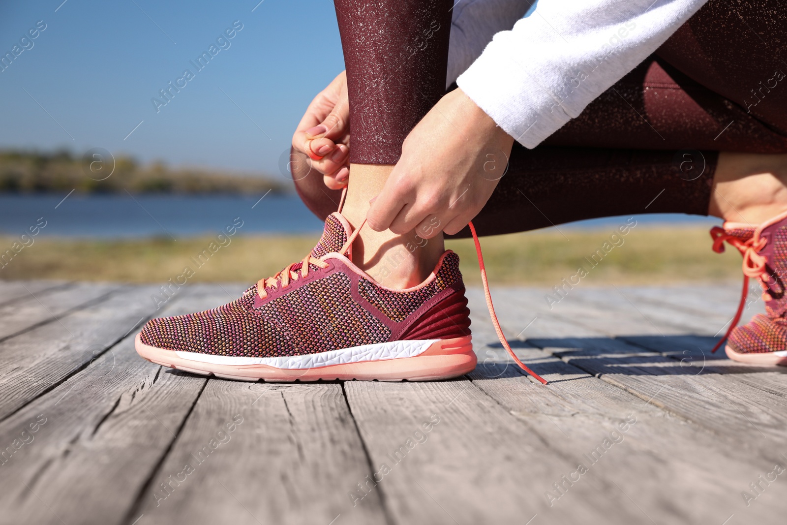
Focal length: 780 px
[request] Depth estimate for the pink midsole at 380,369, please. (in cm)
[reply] 60.6
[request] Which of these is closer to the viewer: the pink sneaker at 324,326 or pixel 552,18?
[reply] pixel 552,18
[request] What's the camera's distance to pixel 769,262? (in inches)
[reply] 26.6
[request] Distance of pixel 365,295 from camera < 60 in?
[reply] Yes.
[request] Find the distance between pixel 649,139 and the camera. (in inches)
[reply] 27.6
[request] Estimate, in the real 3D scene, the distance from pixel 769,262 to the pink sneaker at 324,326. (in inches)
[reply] 15.4
